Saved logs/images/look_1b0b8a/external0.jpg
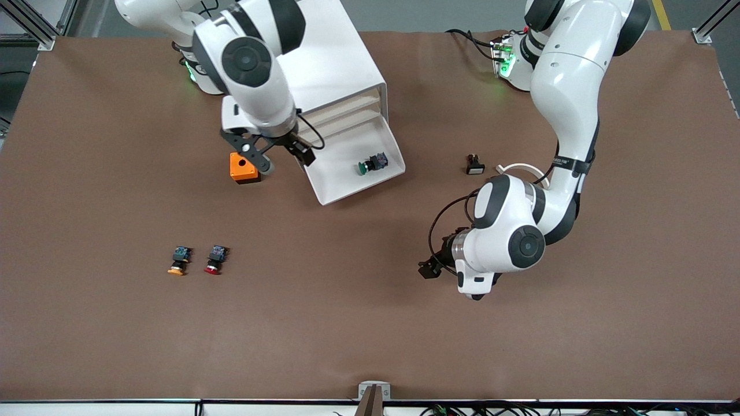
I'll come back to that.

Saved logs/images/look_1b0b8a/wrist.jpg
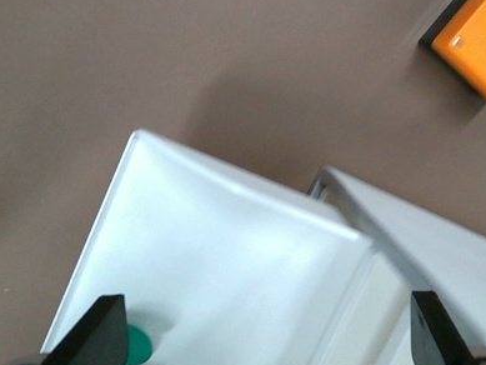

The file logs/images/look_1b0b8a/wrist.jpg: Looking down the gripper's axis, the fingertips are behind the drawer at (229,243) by 185 mm.
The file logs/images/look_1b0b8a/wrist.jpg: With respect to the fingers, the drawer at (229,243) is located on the left.
